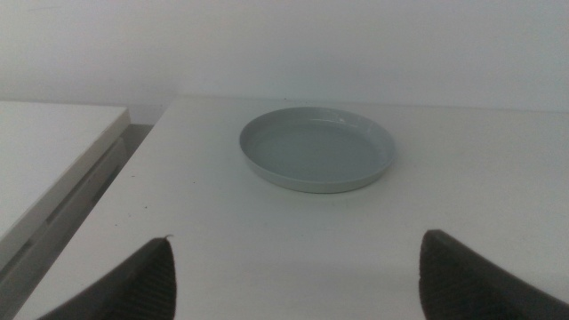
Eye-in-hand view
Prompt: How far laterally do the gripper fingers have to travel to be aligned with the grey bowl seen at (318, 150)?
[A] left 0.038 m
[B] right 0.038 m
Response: [B]

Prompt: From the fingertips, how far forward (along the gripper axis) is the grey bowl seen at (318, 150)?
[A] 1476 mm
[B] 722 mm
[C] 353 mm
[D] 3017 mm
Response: [C]

